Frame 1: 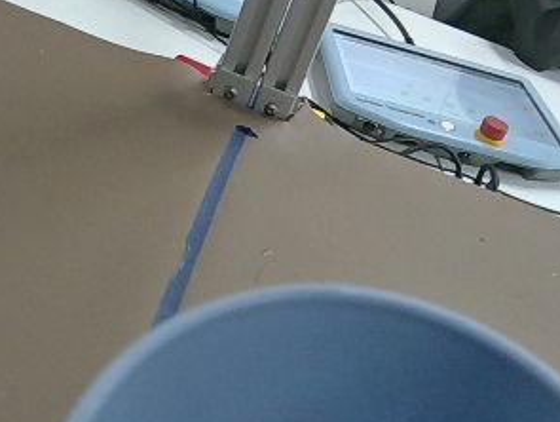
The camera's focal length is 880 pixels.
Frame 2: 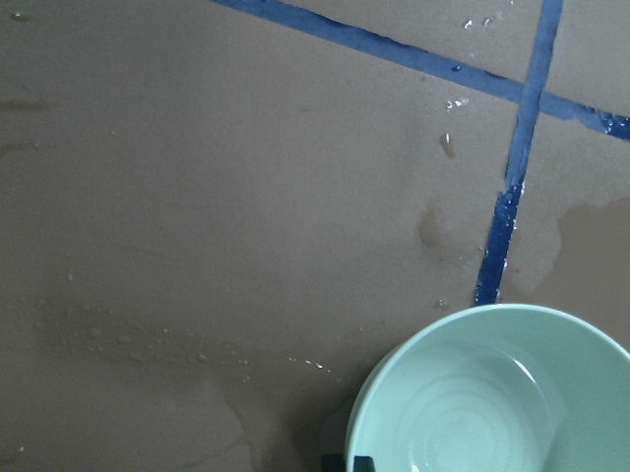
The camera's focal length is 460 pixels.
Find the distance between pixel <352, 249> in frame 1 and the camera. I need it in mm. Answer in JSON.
{"answer_mm": 558}
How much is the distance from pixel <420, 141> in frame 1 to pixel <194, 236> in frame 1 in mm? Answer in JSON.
{"answer_mm": 458}
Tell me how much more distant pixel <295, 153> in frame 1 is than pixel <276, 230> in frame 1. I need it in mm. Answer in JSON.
{"answer_mm": 85}
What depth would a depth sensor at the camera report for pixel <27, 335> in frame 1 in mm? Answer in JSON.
{"answer_mm": 405}
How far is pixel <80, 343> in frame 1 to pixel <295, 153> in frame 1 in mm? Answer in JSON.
{"answer_mm": 264}
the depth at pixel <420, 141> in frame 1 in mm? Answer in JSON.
{"answer_mm": 916}
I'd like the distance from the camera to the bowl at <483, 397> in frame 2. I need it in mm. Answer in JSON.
{"answer_mm": 187}
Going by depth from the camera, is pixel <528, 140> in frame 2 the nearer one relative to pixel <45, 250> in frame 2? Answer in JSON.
{"answer": false}
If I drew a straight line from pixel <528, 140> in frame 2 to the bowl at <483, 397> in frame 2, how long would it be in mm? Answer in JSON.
{"answer_mm": 114}
